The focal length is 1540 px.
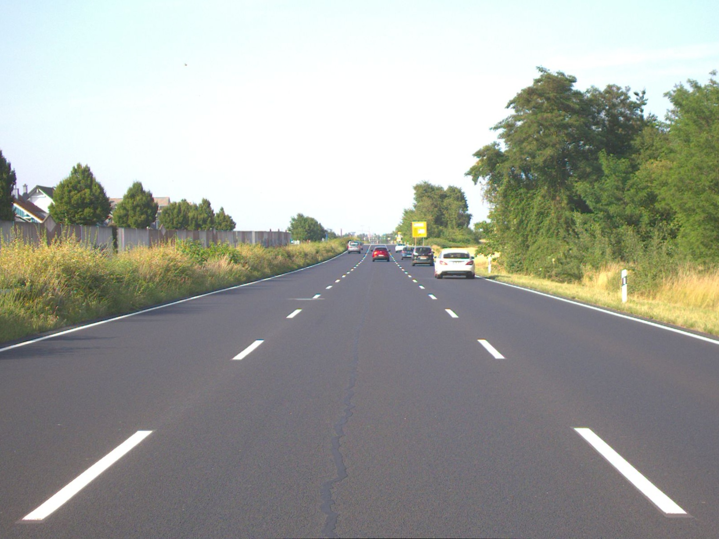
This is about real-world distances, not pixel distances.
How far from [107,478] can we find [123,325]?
1881cm

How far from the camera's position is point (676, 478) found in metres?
10.1

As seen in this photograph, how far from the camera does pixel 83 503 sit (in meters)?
9.03

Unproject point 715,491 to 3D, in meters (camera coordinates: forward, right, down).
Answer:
(9.58, 2.22, 1.38)

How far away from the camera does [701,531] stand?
26.8ft

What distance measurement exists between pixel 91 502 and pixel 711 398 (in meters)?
8.09

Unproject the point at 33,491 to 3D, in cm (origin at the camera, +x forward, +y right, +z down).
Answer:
(958, -202, 137)

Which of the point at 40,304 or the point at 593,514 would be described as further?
the point at 40,304

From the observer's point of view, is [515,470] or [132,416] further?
[132,416]

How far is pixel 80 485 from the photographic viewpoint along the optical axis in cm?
962

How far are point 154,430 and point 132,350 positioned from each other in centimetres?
963

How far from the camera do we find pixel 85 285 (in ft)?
109

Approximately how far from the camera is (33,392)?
52.6 ft

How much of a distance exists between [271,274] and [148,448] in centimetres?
6352

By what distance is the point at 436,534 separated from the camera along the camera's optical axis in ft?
26.6

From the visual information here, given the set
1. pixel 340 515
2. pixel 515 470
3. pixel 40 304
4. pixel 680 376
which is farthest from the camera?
pixel 40 304

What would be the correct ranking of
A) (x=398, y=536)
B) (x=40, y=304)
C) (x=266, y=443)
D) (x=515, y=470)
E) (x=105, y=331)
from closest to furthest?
(x=398, y=536)
(x=515, y=470)
(x=266, y=443)
(x=105, y=331)
(x=40, y=304)

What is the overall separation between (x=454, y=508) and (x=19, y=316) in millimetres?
17615

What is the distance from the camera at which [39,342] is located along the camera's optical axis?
2367 centimetres

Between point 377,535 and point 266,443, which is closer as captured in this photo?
point 377,535

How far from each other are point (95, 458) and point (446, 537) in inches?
147

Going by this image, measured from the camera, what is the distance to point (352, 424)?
13.0 m

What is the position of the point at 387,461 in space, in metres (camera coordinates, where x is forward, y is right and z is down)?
(10.76, 0.19, 1.33)
